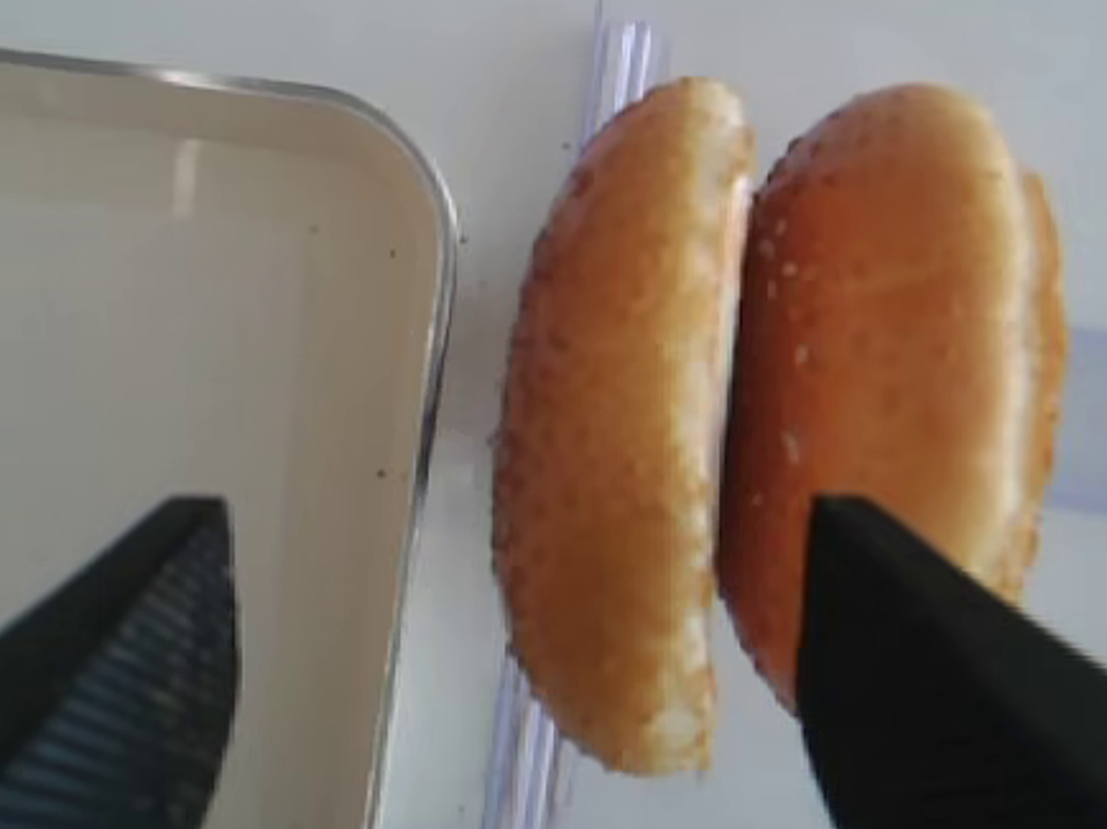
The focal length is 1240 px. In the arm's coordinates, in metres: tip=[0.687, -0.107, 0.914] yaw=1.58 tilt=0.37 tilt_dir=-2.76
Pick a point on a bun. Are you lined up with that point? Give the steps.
Bun: at (623, 335)
Spot straight below the gripper: (535, 542)
Gap right in the picture ≈ 0.010 m
Gap up in the picture ≈ 0.024 m
Picture right, in the arm's axes = (cos(yaw), sin(yaw)) = (cos(1.58), sin(1.58)) = (-0.009, 1.000)
Picture up, in the arm's axes = (-sin(yaw), cos(yaw)) = (-1.000, -0.009)
Move = gap right × picture right + gap up × picture up = 0.010 × (-0.009, 1.000) + 0.024 × (-1.000, -0.009) = (-0.024, 0.010) m
Target = tip + move = (0.687, -0.107) + (-0.024, 0.010) = (0.663, -0.097) m
Length of the move = √((-0.024)² + 0.010²) = 0.026 m
Lined up (within 0.02 m)? 0.026 ≥ 0.02, so no
